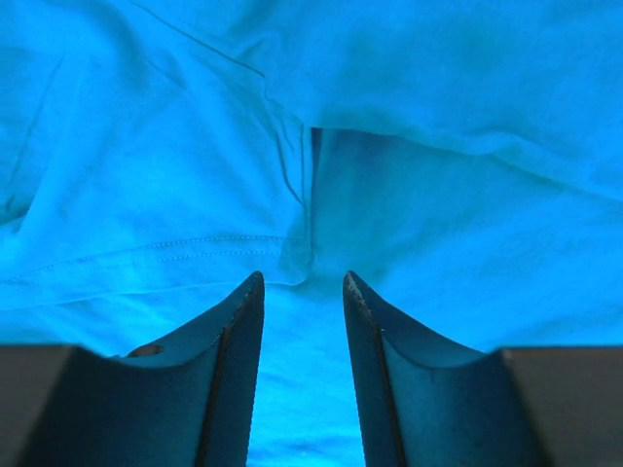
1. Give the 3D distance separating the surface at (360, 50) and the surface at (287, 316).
Around 0.119 m.
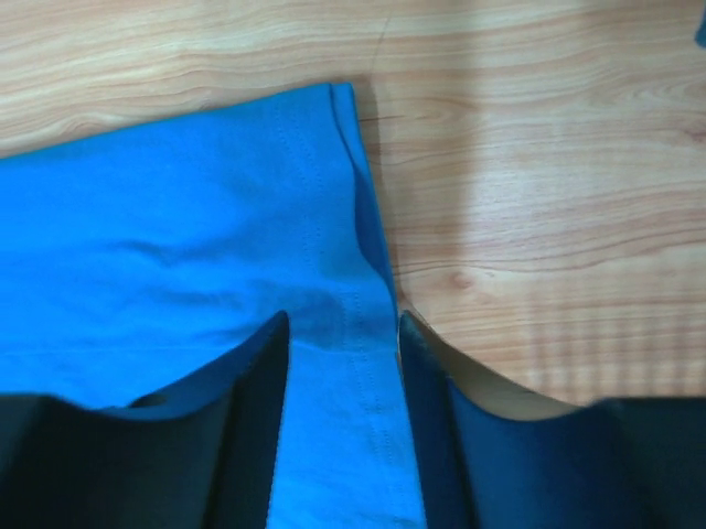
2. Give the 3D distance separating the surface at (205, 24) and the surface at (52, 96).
Around 0.077 m.
